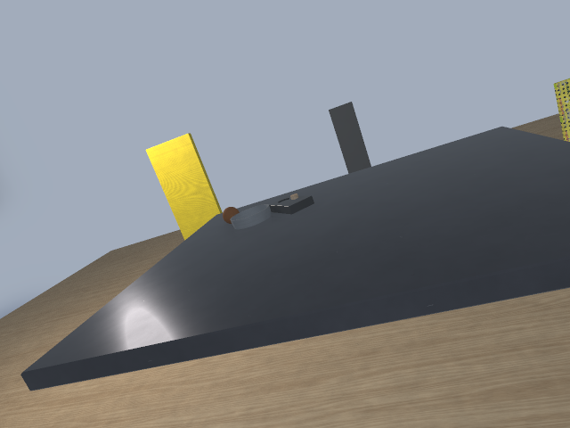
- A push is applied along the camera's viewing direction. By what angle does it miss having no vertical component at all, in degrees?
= 13
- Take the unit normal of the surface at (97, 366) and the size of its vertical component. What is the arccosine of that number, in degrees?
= 90
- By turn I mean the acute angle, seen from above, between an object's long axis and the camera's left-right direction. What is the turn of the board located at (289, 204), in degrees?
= 62
